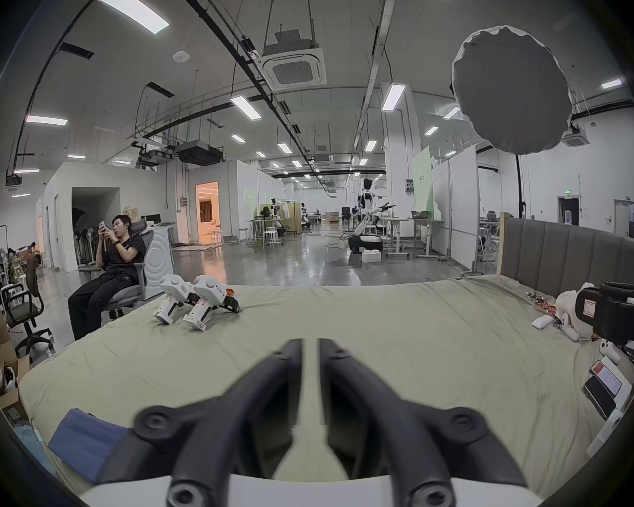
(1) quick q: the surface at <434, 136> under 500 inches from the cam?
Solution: yep
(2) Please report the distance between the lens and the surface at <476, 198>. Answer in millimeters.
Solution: 2134 millimeters
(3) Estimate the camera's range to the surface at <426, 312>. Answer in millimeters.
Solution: 694 millimeters
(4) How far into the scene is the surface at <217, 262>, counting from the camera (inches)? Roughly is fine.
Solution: 160 inches
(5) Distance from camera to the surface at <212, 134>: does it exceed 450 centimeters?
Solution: yep
